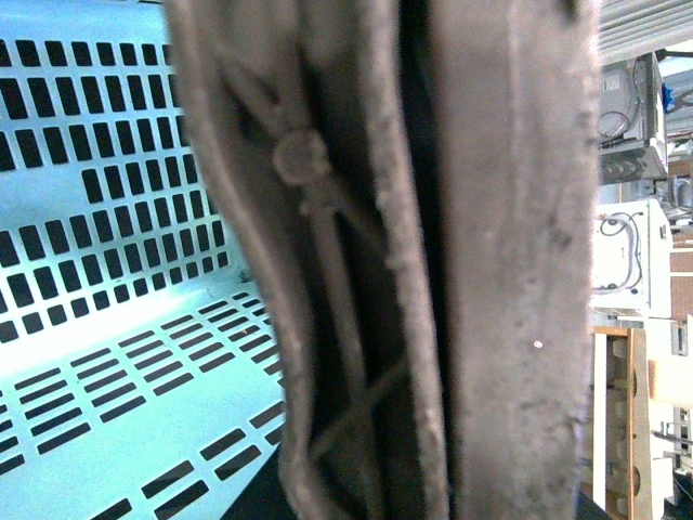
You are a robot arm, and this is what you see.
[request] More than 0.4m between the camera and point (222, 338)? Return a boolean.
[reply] False
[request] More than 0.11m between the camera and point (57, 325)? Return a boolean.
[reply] True
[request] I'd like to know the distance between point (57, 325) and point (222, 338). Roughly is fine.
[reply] 0.10m.
